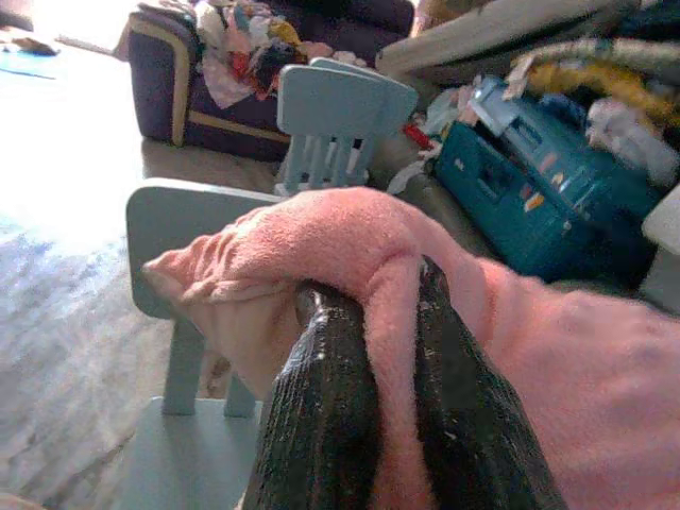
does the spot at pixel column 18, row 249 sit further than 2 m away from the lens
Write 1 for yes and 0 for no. 0
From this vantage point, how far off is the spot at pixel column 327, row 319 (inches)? ~2.9 in
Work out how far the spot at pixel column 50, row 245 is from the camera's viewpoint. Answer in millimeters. ~1198 mm
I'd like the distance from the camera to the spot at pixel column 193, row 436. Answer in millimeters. ~636 mm
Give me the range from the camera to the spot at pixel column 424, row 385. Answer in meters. ~0.062 m
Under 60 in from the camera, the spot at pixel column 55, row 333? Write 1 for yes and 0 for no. 1
